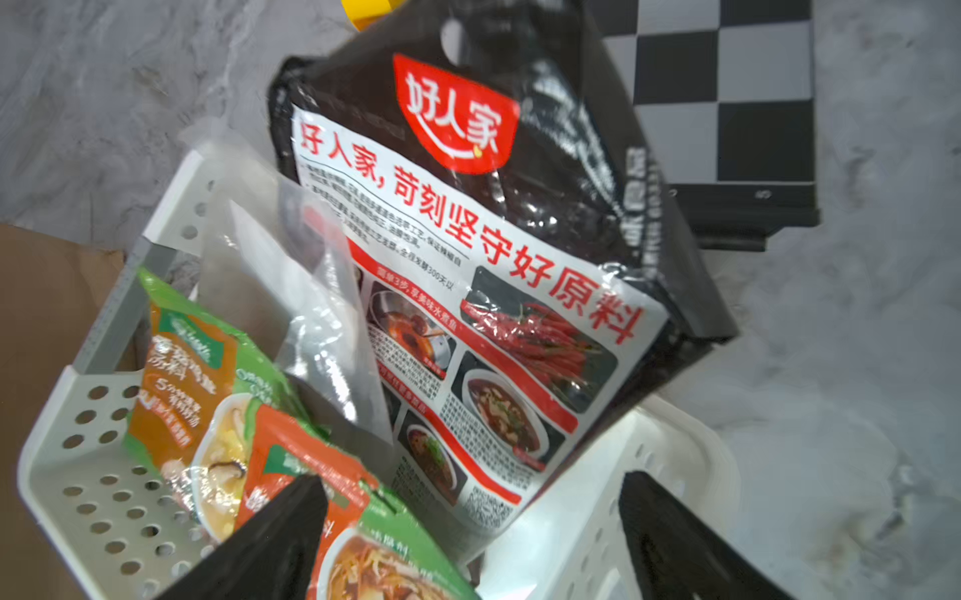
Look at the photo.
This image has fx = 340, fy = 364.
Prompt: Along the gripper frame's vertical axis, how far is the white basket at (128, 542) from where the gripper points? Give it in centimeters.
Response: 10.0 cm down

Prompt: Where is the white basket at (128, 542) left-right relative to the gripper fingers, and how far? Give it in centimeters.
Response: 18.4 cm to the left

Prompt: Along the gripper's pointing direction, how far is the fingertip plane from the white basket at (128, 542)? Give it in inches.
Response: 1.6 in

